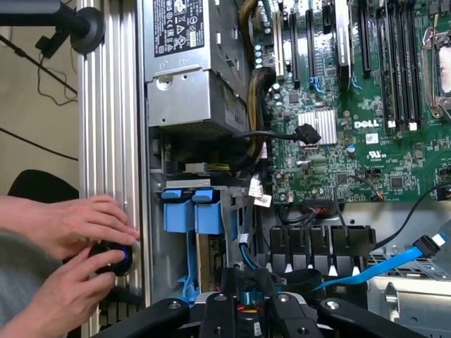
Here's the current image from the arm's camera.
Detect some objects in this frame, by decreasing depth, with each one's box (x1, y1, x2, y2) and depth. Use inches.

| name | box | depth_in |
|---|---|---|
| silver aluminum extrusion | [78, 0, 151, 337] | 19.0 |
| black RAM slot | [289, 13, 301, 89] | 13.8 |
| black RAM slot | [305, 9, 316, 78] | 13.7 |
| green computer motherboard | [256, 0, 451, 204] | 13.0 |
| black RAM slot | [359, 0, 371, 77] | 13.0 |
| black RAM slot | [376, 9, 394, 127] | 12.5 |
| black RAM slot | [385, 3, 404, 126] | 12.5 |
| black RAM slot | [393, 6, 413, 130] | 12.4 |
| black RAM slot | [405, 1, 423, 127] | 12.3 |
| silver power supply unit | [144, 0, 249, 139] | 9.6 |

